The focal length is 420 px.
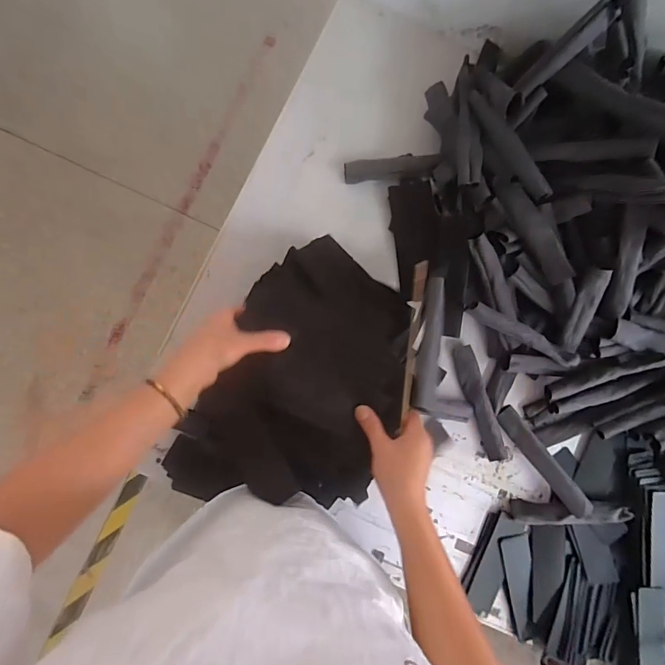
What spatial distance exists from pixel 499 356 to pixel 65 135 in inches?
61.24

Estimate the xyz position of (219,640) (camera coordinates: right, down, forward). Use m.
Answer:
(-0.060, 0.163, 0.220)

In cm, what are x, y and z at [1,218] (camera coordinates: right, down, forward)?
(-108.6, -37.5, 136.3)

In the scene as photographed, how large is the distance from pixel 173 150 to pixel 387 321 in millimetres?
1210

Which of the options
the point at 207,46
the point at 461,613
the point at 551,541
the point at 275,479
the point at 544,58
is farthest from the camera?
the point at 207,46

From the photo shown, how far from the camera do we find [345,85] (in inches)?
27.83

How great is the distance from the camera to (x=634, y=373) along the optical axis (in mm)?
641

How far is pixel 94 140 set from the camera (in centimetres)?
140.7

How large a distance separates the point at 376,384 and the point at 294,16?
1.610 m

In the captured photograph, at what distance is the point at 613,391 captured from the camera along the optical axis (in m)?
0.662

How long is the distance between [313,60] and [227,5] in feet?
3.036

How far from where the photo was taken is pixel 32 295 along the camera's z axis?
1.375 meters

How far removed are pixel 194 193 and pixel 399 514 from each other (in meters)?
1.324

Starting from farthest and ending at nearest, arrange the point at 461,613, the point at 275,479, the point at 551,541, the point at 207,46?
the point at 207,46 → the point at 551,541 → the point at 275,479 → the point at 461,613

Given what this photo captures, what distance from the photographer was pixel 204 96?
139.3 centimetres

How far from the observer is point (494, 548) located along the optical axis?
654mm

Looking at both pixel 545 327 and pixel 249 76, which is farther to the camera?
pixel 249 76

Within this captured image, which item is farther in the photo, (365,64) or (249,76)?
(249,76)

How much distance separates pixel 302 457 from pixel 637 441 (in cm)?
54.9

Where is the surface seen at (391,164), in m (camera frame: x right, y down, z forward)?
(0.096, -0.273, 0.675)

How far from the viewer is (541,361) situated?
26.65 inches

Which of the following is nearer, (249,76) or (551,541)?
(551,541)

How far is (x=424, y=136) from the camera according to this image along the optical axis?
0.703 meters
